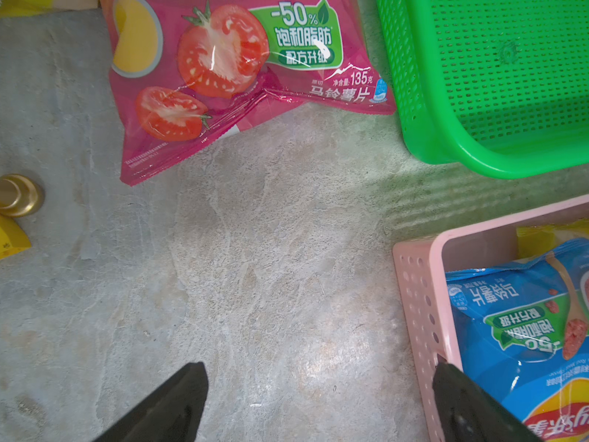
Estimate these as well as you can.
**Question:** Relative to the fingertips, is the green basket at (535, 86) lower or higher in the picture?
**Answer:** The green basket at (535, 86) is higher in the picture.

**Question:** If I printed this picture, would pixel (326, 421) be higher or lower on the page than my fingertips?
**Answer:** In the picture, pixel (326, 421) appears lower than the fingertips.

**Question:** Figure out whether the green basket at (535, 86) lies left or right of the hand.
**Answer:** Should be right.

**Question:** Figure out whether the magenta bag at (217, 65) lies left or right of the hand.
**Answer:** Should be left.

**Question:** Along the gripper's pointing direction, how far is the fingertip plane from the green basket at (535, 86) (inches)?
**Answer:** The green basket at (535, 86) is 10.9 inches ahead.

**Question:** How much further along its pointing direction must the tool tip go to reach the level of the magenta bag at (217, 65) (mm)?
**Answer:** 107 millimetres more.

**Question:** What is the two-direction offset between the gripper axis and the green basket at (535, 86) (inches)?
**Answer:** Move 10.2 inches right and 3.9 inches up.

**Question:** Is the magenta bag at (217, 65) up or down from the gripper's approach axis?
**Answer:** Go up.

